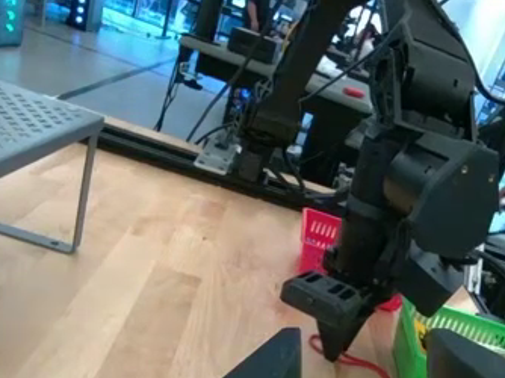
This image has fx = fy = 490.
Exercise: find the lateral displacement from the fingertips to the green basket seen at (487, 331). right 163 mm
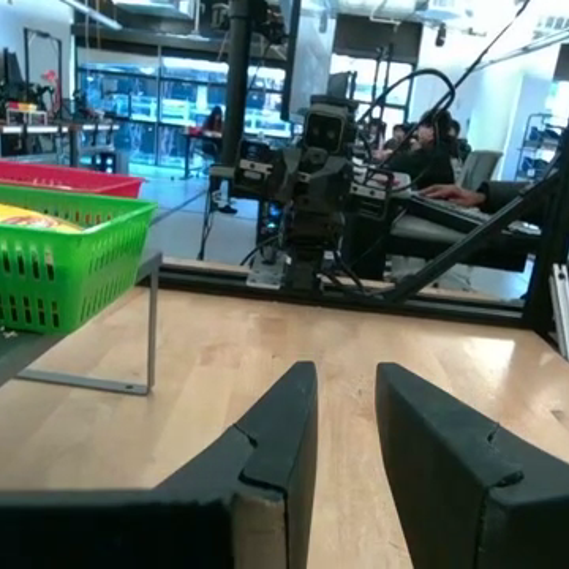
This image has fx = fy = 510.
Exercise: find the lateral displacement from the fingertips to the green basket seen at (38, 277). left 140 mm
